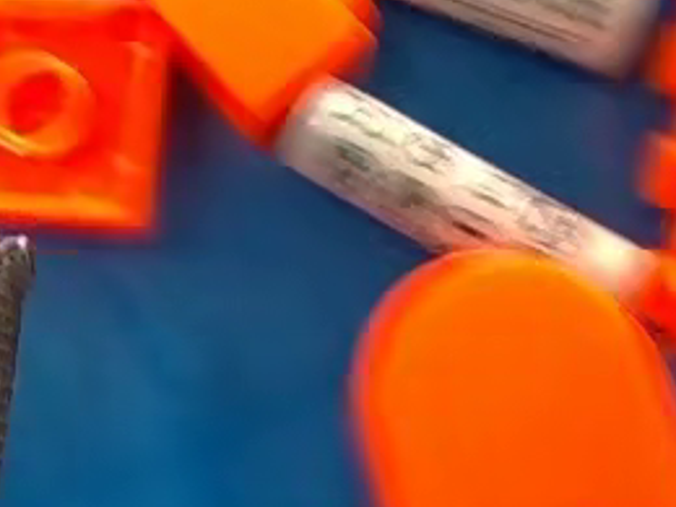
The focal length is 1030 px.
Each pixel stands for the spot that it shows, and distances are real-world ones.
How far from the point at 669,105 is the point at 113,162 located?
76 mm

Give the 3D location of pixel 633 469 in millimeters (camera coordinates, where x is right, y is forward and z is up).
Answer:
(28, 103, -21)

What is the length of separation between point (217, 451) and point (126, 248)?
1.13 inches

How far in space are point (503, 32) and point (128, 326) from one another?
6.4cm

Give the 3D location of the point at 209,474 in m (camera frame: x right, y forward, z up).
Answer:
(-0.016, 0.126, -0.027)

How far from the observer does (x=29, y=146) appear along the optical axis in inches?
5.05

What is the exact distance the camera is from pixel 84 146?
131mm

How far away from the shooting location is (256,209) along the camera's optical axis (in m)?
0.14

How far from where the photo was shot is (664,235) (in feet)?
0.46

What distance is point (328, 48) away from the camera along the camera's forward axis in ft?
0.43

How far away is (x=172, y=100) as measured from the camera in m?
0.14

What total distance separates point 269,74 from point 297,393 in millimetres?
40

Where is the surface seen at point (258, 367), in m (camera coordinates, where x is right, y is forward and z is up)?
(-0.010, 0.131, -0.014)

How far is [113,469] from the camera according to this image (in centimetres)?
12.5

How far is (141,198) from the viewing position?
0.426 feet

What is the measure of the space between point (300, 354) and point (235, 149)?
0.03 meters

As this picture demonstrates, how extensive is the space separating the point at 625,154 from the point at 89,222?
72 millimetres

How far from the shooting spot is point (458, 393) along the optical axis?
0.10m
